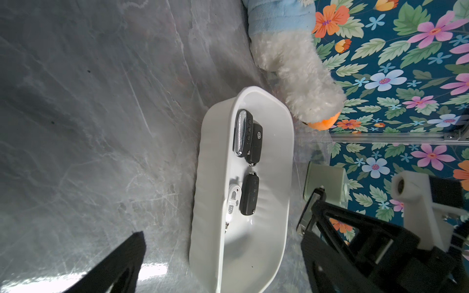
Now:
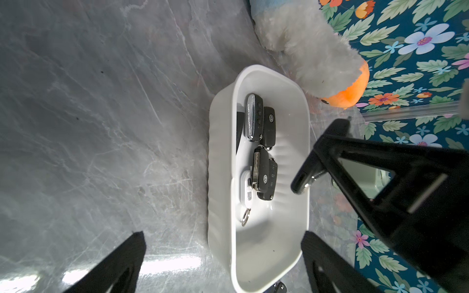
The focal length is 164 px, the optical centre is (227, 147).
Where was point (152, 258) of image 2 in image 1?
hidden
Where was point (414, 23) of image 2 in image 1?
[379, 65]
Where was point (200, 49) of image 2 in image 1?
[198, 59]
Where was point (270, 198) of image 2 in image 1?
[251, 213]
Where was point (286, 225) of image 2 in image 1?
[265, 240]
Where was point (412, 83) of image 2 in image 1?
[372, 114]
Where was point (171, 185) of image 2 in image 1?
[155, 200]
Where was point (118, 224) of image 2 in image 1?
[91, 246]
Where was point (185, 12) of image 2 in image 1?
[186, 19]
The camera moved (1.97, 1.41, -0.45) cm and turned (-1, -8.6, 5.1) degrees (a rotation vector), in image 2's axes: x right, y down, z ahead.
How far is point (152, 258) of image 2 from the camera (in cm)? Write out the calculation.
In image 1: hidden, so can't triangulate
Estimated depth ≈ 17.4 cm
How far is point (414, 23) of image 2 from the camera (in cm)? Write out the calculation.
In image 1: (379, 65)
Lens distortion: small, but non-square pixels can throw off triangulation
Estimated depth ≈ 39.1 cm
